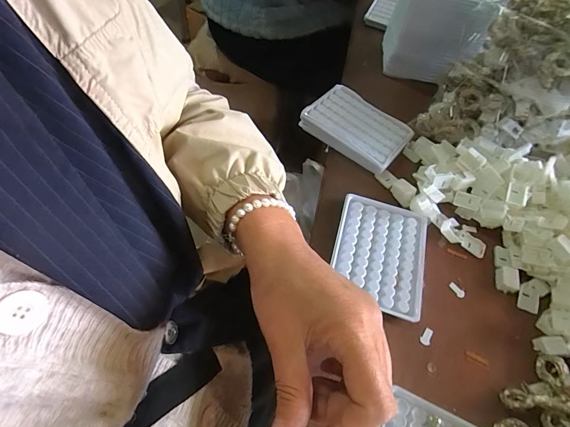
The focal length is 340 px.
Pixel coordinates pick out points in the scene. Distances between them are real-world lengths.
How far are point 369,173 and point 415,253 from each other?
125mm

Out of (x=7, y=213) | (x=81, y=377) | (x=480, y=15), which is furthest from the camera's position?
(x=480, y=15)

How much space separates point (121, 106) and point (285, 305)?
0.160 metres

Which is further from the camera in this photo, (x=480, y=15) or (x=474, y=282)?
(x=480, y=15)

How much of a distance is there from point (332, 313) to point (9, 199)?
0.570 feet

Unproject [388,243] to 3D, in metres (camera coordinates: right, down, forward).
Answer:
(0.113, 0.034, 0.371)

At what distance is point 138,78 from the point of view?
21.7cm

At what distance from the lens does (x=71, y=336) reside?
0.651 feet

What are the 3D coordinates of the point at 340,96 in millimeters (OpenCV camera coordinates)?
(76, -161, 478)

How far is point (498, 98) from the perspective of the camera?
0.418m

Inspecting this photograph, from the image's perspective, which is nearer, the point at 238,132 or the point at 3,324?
the point at 3,324

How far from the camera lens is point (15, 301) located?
17.4 centimetres

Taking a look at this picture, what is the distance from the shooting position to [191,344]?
329 mm

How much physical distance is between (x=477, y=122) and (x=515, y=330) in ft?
0.832

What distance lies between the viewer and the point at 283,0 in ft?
2.539

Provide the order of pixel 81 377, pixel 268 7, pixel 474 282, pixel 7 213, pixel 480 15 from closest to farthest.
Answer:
pixel 7 213
pixel 81 377
pixel 474 282
pixel 480 15
pixel 268 7

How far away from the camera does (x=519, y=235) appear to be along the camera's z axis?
388 millimetres

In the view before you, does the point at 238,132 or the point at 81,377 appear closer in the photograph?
the point at 81,377

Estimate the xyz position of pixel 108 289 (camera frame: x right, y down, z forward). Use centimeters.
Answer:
(-10.5, 4.5, 19.5)

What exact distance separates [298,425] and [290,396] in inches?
0.60

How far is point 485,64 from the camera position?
1.438 ft

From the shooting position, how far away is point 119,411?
21.4 centimetres

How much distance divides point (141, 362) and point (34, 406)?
7.1 centimetres
